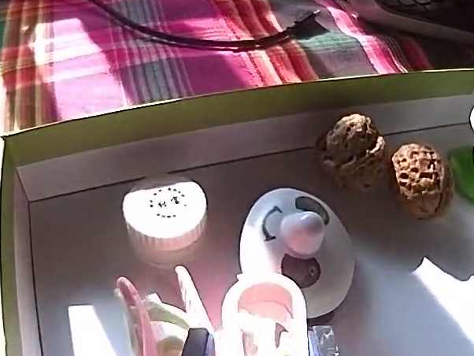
Pick the item nearer the photo's left edge: the pink clip or the panda-faced white dome? Format: JSON
=> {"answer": "the pink clip"}
Once the picture is rotated 180 degrees, which would have the larger top-origin y pixel value, the panda-faced white dome or the pink clip? Format: JSON
=> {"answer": "the panda-faced white dome"}
With the camera turning leftward, would whatever is at the centre of the current view leave the shot earlier or later than the shallow white box at (16, 250)? Format: JSON
=> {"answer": "earlier"}
If you had to point to where the shallow white box at (16, 250) isn't, would you point right or left of centre? Format: JSON
=> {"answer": "right"}
If the panda-faced white dome and the pink clip traded places, would the pink clip end up to the right or left of the panda-faced white dome? Format: JSON
=> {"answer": "right"}
